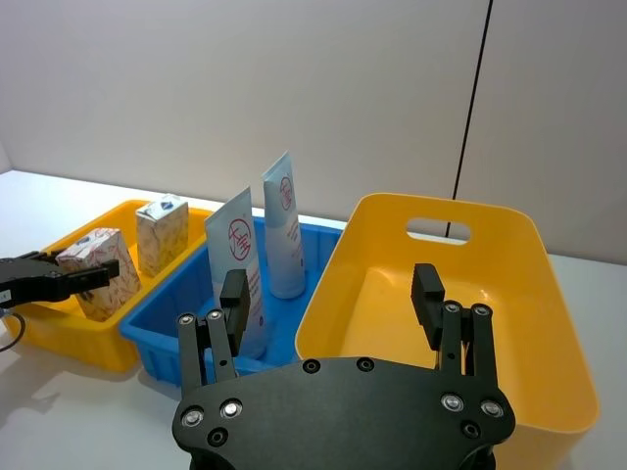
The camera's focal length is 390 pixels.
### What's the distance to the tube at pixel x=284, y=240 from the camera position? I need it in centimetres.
41.1 cm

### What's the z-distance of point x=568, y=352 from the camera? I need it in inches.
10.1 in

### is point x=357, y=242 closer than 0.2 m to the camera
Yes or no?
no

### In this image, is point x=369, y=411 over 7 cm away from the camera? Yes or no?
yes

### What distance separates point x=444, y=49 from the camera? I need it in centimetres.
44.5 cm

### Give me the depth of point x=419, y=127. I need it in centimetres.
50.3 cm

